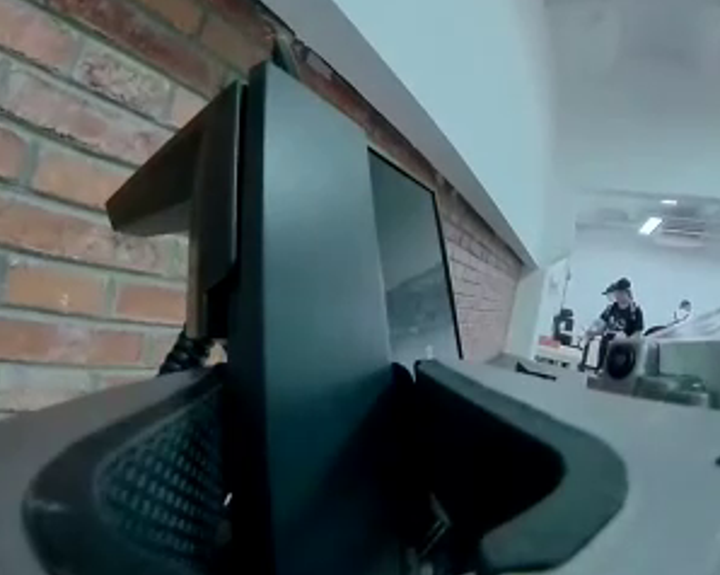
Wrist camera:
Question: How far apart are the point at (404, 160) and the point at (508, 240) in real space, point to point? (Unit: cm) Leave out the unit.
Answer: 116.8

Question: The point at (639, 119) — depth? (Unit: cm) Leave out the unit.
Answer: 230.4

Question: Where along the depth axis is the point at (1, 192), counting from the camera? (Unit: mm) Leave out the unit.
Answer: 240

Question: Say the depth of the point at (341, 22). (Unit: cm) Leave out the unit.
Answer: 38.4

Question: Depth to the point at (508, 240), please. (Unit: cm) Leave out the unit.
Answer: 181.8

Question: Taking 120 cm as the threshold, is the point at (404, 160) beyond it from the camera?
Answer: no

